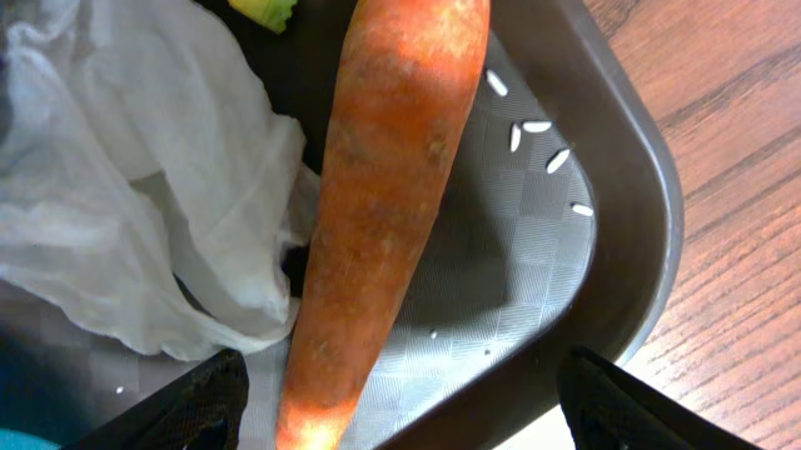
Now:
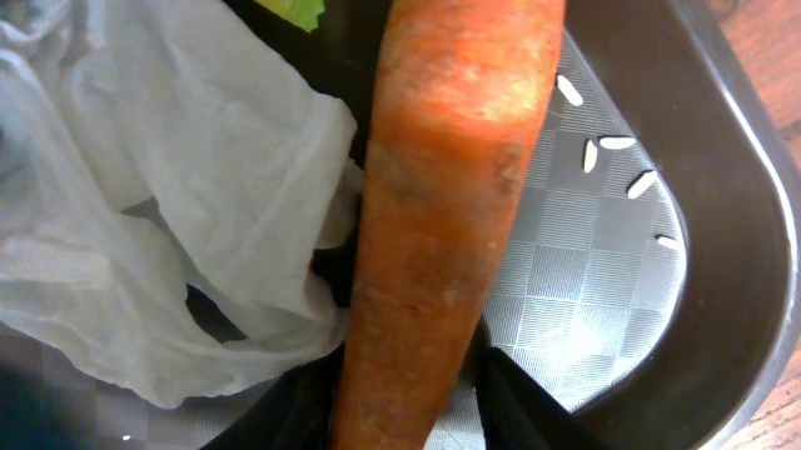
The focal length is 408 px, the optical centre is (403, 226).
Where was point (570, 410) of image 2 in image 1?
[506, 352]
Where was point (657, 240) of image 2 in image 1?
[572, 208]
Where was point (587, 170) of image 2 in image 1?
[513, 150]
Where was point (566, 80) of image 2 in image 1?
[494, 75]
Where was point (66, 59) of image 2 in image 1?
[76, 56]
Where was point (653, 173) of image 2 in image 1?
[567, 151]
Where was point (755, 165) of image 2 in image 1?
[636, 143]
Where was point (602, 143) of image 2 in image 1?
[525, 127]
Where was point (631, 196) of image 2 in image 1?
[549, 171]
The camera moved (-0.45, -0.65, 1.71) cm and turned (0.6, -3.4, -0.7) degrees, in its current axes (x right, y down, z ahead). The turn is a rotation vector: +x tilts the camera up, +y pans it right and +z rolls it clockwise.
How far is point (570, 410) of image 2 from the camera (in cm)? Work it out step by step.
In image 1: (506, 352)
Lens distortion: small
Corrected for the turn = (506, 352) rotated by (-0.6, 3.4, 0.7) degrees = (531, 360)
Shift in y = 360 − 410 = -50 px
Pixels from centre = 360 − 226 = 134 px
Depth = (focal length × move down − pixels from centre × move ahead) ÷ shift = (408 × (-0.65) − 134 × 1.71) ÷ (-50) = (-265.2 − 229.14) ÷ (-50) = -494.34 ÷ (-50) = 9.9 cm
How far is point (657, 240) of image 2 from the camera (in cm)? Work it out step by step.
In image 1: (572, 208)
Lens distortion: small
Corrected for the turn = (572, 208) rotated by (-0.6, 3.4, 0.7) degrees = (601, 214)
Shift in x = 601 − 657 = -56 px
Pixels from centre = 601 − 403 = 198 px
Depth = (focal length × move right − pixels from centre × move ahead) ÷ shift = (408 × (-0.45) − 198 × 1.71) ÷ (-56) = (-183.6 − 338.58) ÷ (-56) = -522.18 ÷ (-56) = 9.3 cm
